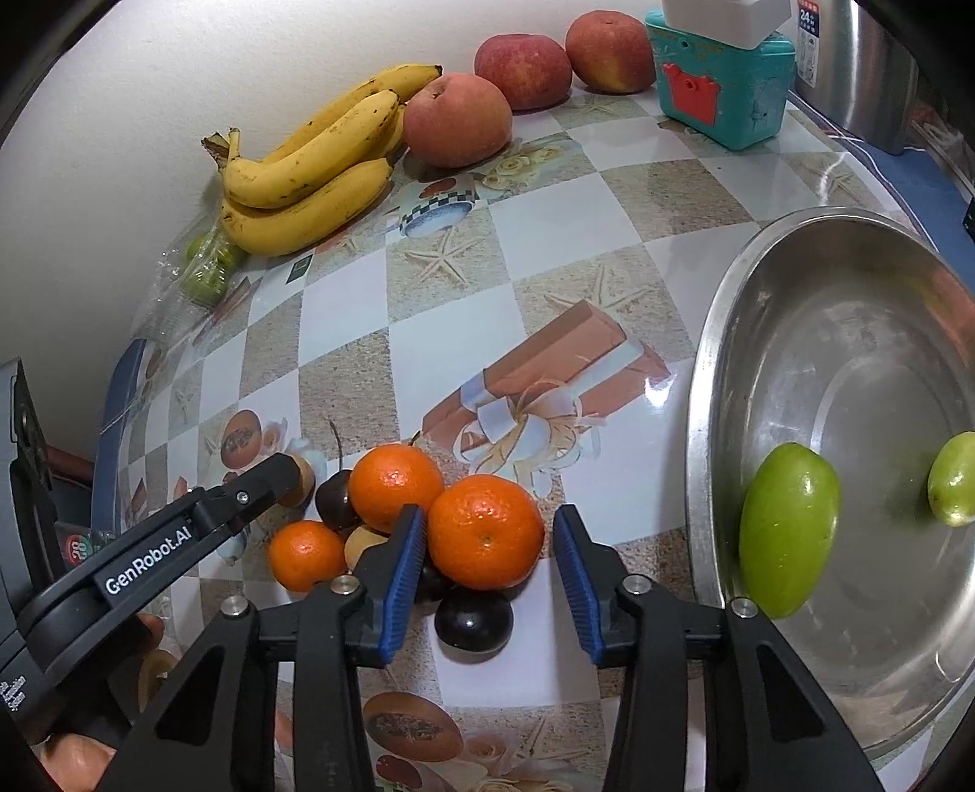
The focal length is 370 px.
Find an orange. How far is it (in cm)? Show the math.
Position in the image: (485, 529)
Edges: (485, 474), (485, 590)
Size in pixels = 590 − 474 = 116 px
Physical size ≈ 3.8 cm
Depth = focal length × physical size ÷ size in pixels = 370 × 3.8 ÷ 116 = 12.1 cm
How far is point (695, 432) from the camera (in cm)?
9.8
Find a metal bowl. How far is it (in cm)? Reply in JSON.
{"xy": [800, 325], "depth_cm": 11.5}
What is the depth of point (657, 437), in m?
0.130
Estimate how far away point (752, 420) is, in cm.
11.4
